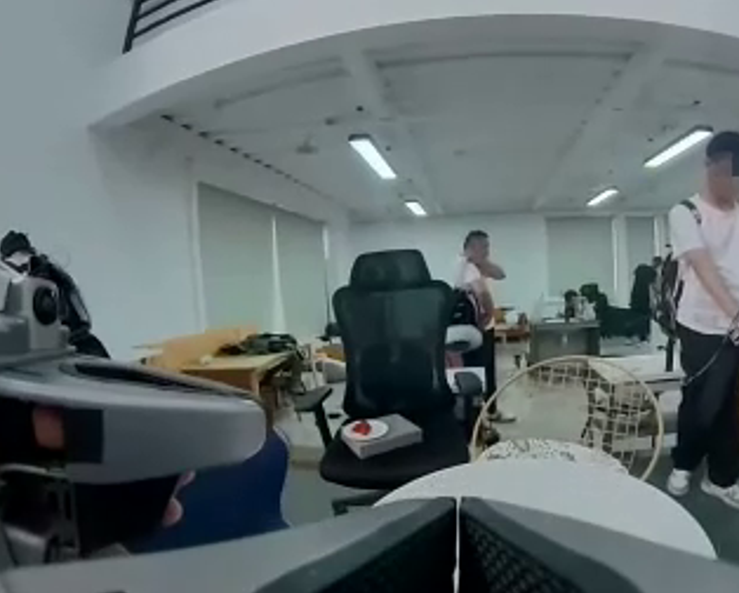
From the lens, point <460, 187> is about 4.60 metres away.
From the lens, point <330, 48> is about 1.84 metres away.
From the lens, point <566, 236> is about 4.50 metres away.
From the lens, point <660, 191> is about 3.88 metres away.
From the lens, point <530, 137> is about 3.52 metres away.
